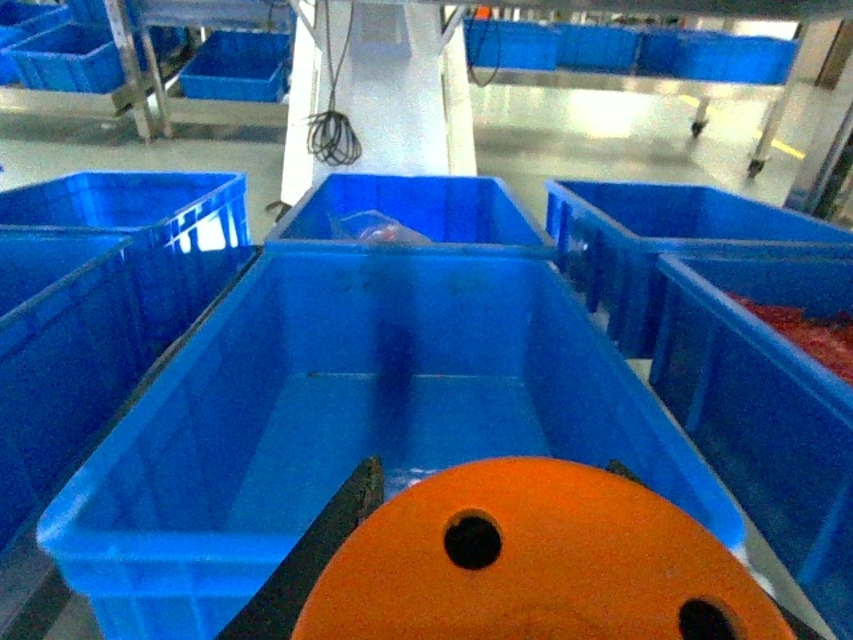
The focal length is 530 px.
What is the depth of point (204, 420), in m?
0.387
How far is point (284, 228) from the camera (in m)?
0.675
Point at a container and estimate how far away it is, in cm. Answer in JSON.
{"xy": [428, 360], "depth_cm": 66.0}
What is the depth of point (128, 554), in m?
0.221
